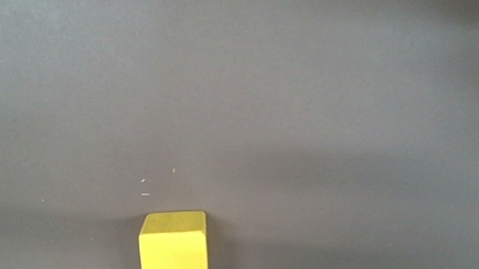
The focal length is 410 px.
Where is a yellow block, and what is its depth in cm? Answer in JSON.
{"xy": [171, 239], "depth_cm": 30.4}
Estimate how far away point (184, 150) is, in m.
0.334
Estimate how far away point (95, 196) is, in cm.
34.6
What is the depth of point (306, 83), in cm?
31.7
